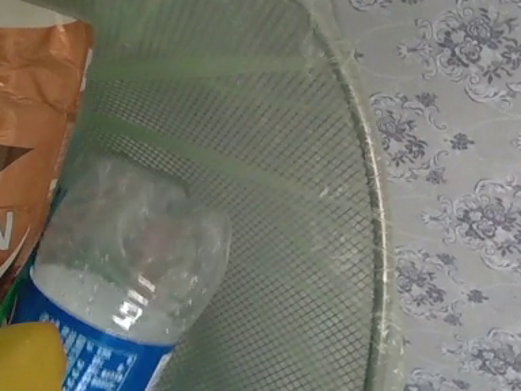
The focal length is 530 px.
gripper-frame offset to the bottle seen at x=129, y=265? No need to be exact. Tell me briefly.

You'd move 57 mm left, 38 mm down and 72 mm forward.

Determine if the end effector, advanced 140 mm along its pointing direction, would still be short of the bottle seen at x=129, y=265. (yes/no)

No.

